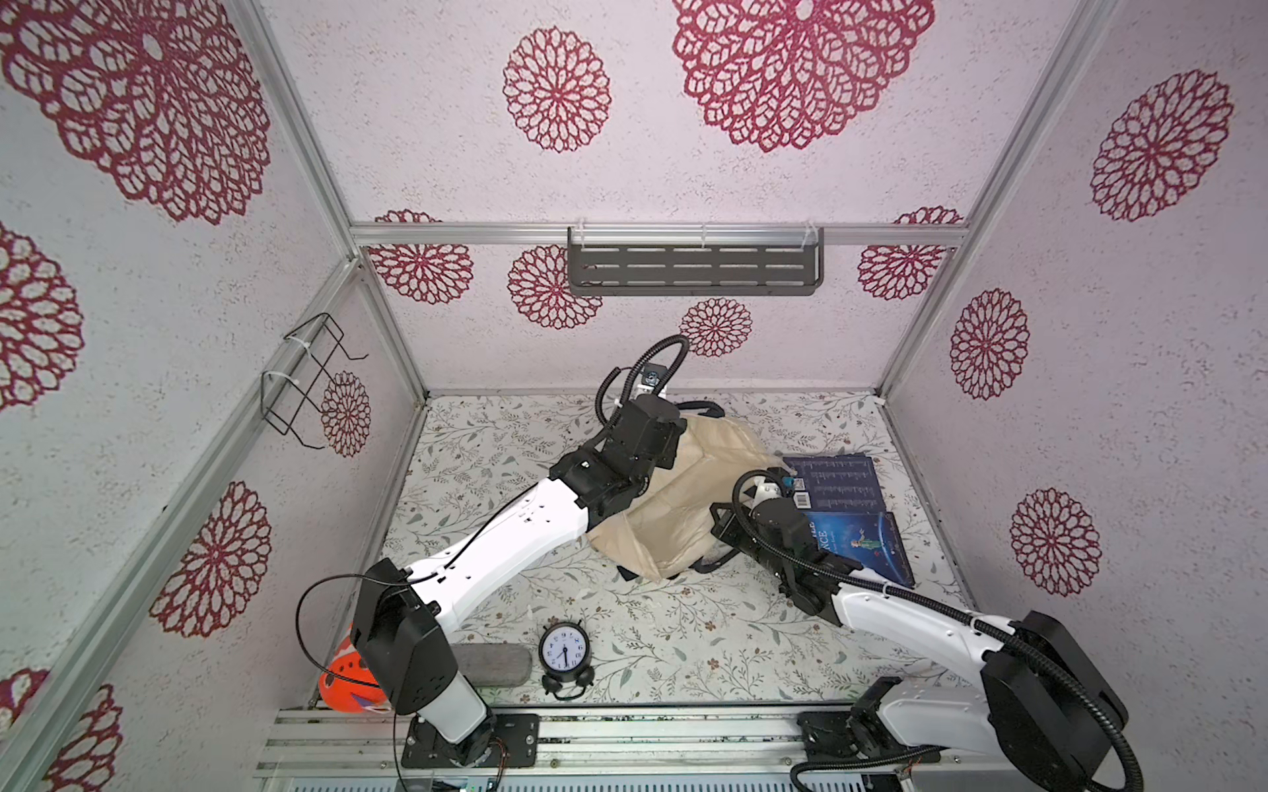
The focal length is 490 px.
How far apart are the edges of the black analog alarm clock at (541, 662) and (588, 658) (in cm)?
7.7
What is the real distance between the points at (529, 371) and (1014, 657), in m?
1.049
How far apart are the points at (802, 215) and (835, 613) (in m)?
0.728
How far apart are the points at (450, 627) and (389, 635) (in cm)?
6.7
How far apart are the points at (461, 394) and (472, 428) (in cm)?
12.3
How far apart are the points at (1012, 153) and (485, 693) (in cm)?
125.8
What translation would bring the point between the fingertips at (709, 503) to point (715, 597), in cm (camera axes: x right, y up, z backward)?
1.8, -18.0, -4.7
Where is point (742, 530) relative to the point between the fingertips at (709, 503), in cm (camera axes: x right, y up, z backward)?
1.4, -1.2, 19.4
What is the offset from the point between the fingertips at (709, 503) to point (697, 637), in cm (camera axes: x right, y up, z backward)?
-2.0, -23.6, -0.4
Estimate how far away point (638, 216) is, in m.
0.939
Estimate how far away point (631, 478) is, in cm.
57.2
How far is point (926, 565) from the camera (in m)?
0.940
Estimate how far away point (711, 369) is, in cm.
124.3
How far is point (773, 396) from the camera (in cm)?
124.0
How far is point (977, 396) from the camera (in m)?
0.968
